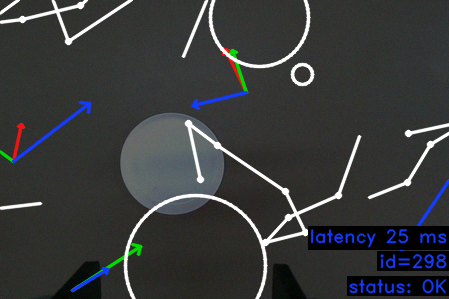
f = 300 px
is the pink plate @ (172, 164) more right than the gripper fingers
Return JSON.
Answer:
{"value": false}
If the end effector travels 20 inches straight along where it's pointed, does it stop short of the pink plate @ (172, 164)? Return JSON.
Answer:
{"value": false}
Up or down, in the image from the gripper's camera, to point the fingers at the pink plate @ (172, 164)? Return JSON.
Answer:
{"value": "up"}
